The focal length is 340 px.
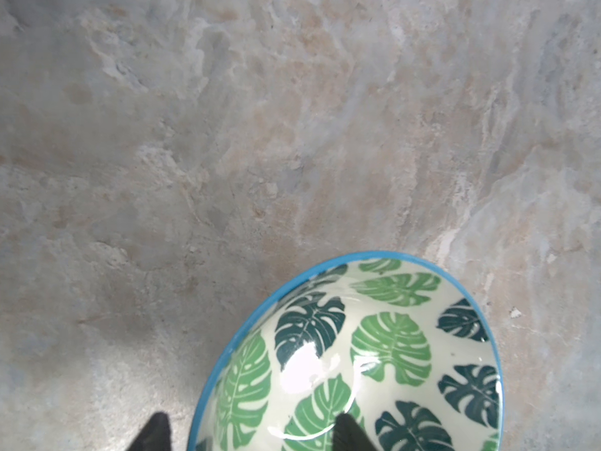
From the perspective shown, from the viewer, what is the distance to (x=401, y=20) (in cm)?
18.7

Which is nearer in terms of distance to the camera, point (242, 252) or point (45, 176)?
point (45, 176)

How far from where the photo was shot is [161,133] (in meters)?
0.138

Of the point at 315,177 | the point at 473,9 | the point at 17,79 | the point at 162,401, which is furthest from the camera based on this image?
the point at 473,9

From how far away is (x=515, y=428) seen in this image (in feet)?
0.766

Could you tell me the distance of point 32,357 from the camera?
11.9cm

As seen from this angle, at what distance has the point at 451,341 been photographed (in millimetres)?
148

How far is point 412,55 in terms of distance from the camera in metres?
0.191

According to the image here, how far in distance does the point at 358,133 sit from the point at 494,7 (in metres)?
0.114

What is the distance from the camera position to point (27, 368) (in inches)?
4.64

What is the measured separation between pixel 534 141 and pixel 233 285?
0.667ft

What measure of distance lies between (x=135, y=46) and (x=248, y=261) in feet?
0.317

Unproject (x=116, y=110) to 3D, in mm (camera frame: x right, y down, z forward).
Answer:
(-75, -43, 130)

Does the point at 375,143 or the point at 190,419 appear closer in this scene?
the point at 190,419

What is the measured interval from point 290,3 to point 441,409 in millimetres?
181

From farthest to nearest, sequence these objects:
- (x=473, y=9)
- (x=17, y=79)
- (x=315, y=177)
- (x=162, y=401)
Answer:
1. (x=473, y=9)
2. (x=315, y=177)
3. (x=162, y=401)
4. (x=17, y=79)

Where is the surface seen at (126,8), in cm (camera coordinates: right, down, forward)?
(-7.0, -8.2, 13.1)

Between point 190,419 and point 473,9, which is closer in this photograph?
point 190,419

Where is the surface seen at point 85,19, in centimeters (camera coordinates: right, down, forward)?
(-8.4, -7.5, 12.5)

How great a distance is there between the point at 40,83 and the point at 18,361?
0.100 metres

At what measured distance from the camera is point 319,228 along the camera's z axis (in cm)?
17.0

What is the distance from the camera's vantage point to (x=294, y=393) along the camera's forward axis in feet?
0.525

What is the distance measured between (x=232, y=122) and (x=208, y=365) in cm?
10.2
